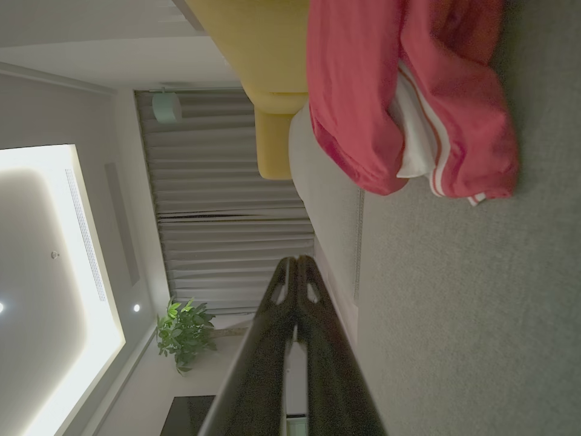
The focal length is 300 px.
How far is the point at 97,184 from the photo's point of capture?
10.129 ft

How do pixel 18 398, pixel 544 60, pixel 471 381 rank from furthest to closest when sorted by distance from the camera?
pixel 18 398, pixel 471 381, pixel 544 60

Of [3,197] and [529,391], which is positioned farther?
[3,197]

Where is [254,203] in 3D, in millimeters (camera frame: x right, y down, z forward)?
(-452, -175, 3782)

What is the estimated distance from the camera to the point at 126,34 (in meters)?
1.588

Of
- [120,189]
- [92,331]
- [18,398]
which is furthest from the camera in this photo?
[120,189]

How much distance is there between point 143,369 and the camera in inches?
127.16

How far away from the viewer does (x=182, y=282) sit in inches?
158.88

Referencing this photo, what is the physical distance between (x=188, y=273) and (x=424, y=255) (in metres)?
4.127

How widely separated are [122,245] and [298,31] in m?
3.615

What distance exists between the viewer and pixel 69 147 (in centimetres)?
267.2

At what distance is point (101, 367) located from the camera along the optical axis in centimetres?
284.2

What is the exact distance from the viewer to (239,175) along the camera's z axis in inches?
144.97

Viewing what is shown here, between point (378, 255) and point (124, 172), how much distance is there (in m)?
3.871

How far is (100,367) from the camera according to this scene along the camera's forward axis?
283.9 centimetres

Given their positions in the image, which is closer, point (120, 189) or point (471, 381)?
point (471, 381)

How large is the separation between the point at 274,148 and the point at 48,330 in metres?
2.541

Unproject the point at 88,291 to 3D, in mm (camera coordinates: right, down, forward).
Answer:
(-2089, 758, 3014)

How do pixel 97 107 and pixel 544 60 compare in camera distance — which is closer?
pixel 544 60

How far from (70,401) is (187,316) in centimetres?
129.3

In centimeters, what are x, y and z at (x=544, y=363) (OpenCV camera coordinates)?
(11.2, 6.4, 12.2)

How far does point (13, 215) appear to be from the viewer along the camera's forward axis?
2.238 metres

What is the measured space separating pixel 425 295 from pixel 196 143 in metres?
3.671
